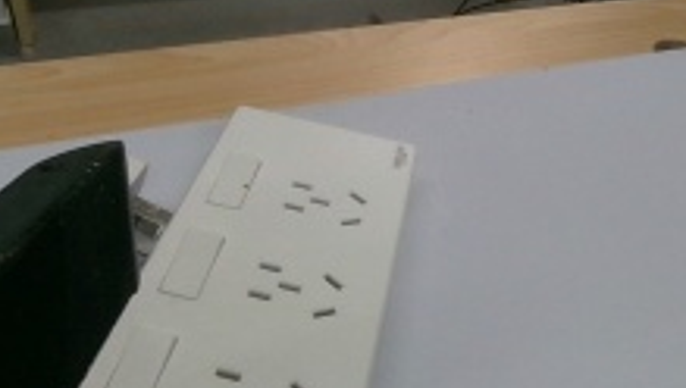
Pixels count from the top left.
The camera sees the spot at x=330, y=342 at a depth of 232 millimetres.
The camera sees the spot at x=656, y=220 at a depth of 327 millimetres.
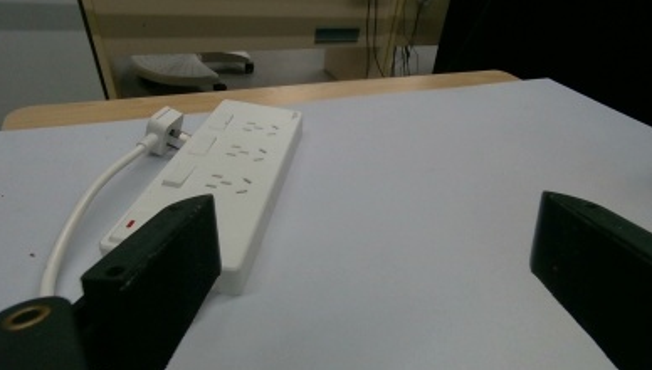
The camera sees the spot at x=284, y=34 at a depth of 1470 millimetres.
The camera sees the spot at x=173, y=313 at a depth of 78 millimetres.
